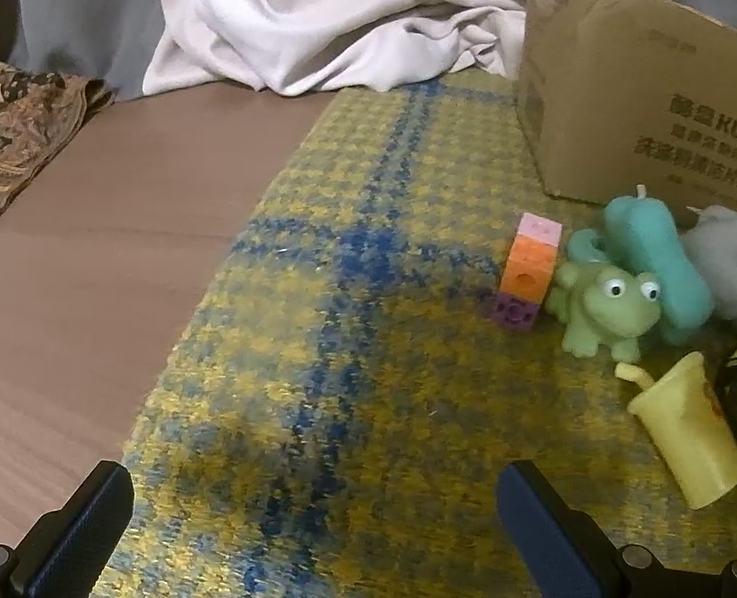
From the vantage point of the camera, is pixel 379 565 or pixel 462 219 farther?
pixel 462 219

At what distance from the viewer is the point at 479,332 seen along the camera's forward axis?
0.655ft

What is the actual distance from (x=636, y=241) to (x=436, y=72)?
33.2 centimetres

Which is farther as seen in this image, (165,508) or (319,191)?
(319,191)

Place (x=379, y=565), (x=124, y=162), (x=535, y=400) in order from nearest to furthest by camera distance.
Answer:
(x=379, y=565) < (x=535, y=400) < (x=124, y=162)

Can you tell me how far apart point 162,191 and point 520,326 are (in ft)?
0.871

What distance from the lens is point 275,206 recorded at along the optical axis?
0.271 metres

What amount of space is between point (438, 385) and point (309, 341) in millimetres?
60

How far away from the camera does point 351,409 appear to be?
0.174 meters

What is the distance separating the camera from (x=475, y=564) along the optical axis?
130 millimetres

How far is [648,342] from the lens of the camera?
19.5 centimetres

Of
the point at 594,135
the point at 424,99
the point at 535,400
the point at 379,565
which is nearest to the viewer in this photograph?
the point at 379,565

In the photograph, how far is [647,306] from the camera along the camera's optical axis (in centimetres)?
16.2

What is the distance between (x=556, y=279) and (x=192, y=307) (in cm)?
18.3

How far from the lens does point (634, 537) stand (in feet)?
0.430

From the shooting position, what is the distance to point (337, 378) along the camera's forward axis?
18.4 centimetres

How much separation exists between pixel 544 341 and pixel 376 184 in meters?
0.149

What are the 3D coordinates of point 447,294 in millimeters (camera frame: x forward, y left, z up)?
(216, -39, 3)

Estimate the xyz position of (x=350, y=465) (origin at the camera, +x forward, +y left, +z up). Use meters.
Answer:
(0.157, 0.006, -0.062)

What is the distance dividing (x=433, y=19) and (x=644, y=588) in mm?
517

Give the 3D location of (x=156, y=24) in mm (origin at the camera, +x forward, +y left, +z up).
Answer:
(467, 268, 380)

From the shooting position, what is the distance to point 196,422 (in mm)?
169

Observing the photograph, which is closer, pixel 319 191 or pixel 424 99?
pixel 319 191
